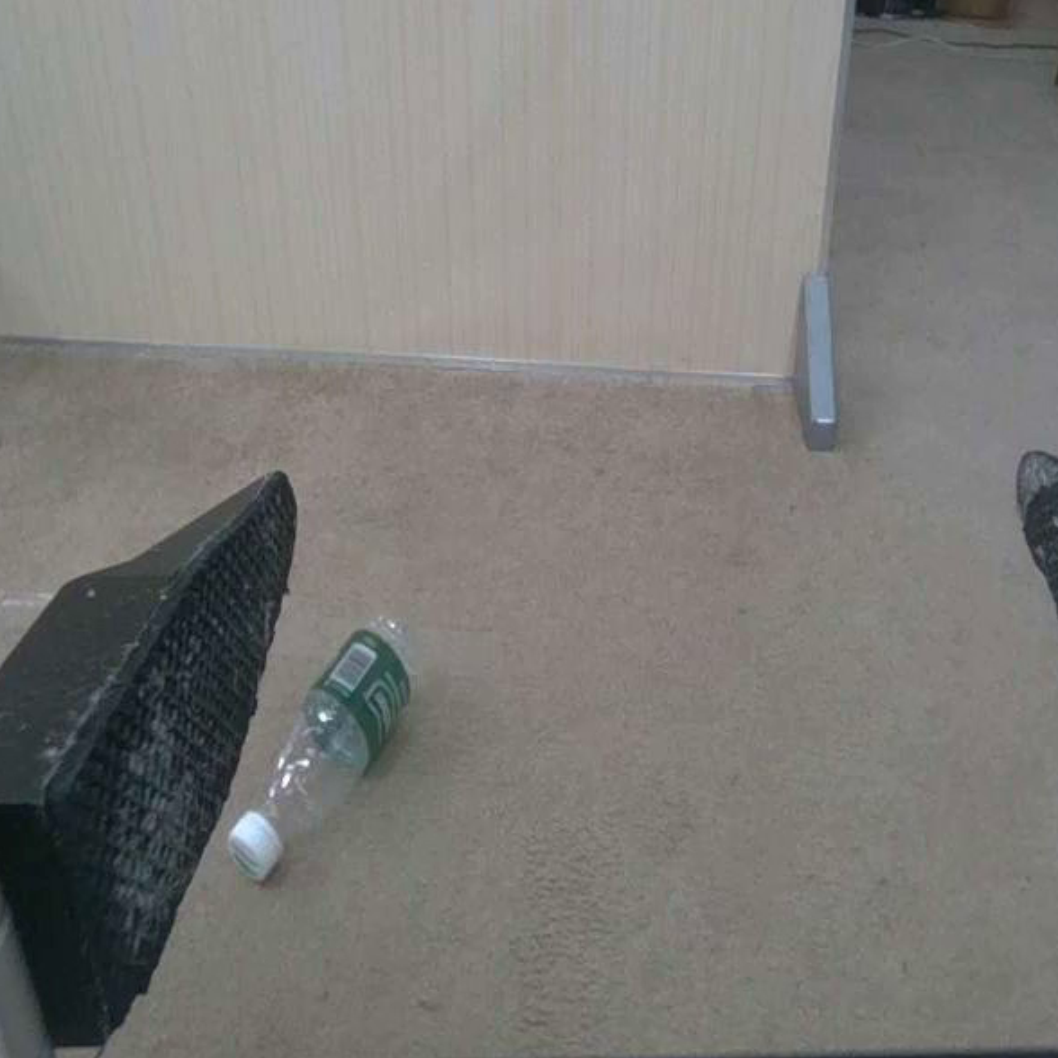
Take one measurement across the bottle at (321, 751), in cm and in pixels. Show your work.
Physical size ≈ 5.7 cm
Edge pixels: (292, 733), (362, 777)
Size in pixels = √((362 - 292)² + (777 - 733)²) = 83 px
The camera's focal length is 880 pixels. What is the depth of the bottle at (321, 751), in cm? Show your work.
Depth = focal length × physical size / size in pixels = 880 × 5.7 / 83 = 60.4 cm
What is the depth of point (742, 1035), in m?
0.489
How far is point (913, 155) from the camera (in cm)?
186.3
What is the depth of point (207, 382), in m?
1.079
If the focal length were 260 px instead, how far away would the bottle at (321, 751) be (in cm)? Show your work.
Depth = focal length × physical size / size in pixels = 260 × 5.7 / 83 = 17.9 cm
